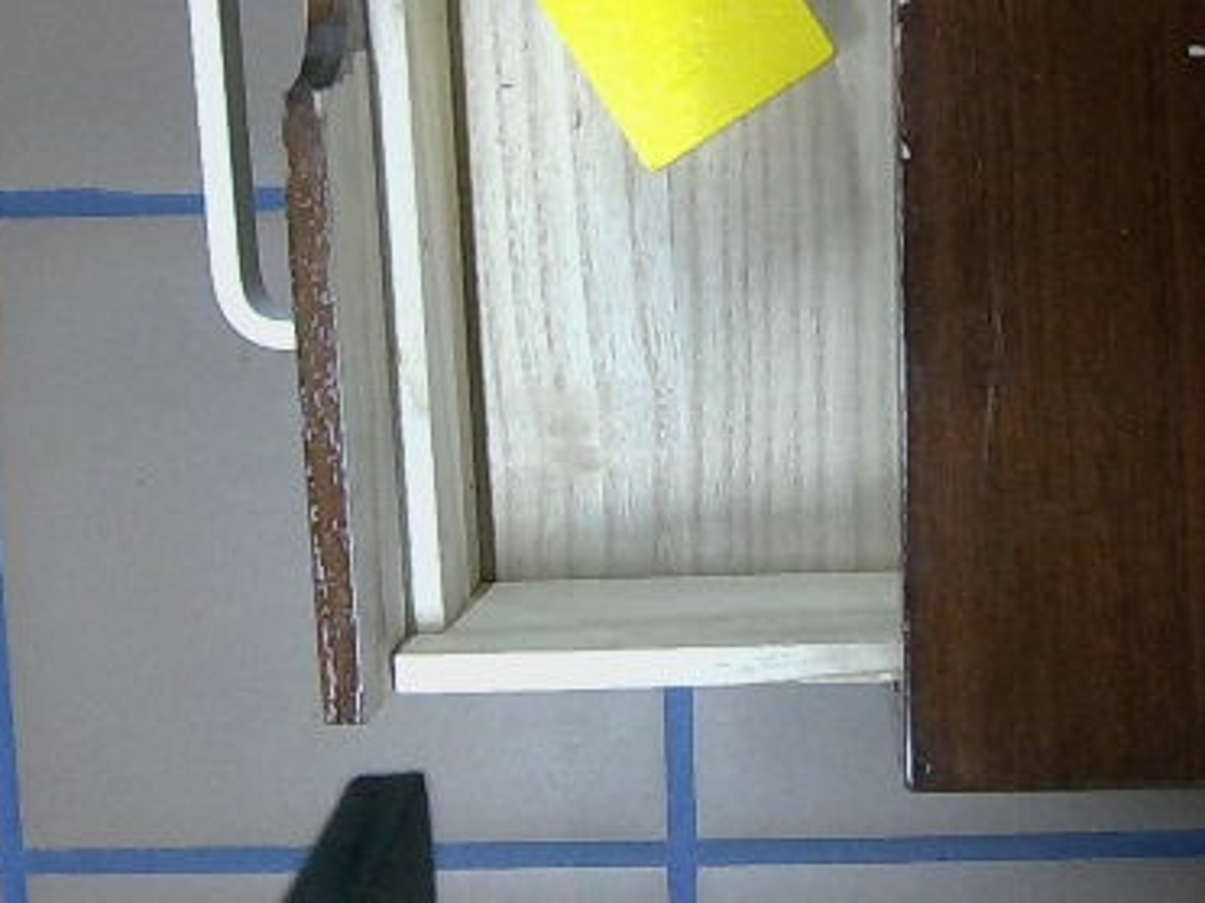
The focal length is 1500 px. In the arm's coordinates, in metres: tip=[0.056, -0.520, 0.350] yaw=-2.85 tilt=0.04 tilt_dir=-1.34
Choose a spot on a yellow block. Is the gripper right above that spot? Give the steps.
Yellow block: at (685, 21)
Spot straight below the gripper: (816, 416)
Gap right in the picture ≈ -0.029 m
Gap up in the picture ≈ 0.098 m
Picture right, in the arm's axes = (cos(yaw), sin(yaw)) = (cos(-2.85), sin(-2.85)) = (-0.958, -0.287)
Picture up, in the arm's axes = (-sin(yaw), cos(yaw)) = (0.287, -0.958)
Move = gap right * picture right + gap up * picture up = -0.029 * (-0.958, -0.287) + 0.098 * (0.287, -0.958) = (0.056, -0.086) m
Goal = tip + move = (0.056, -0.520) + (0.056, -0.086) = (0.112, -0.606) m
Length of the move = sqrt(0.056^2 + (-0.086)^2) = 0.103 m
Lined up (within 0.02 m)? 0.103 >= 0.02, so no
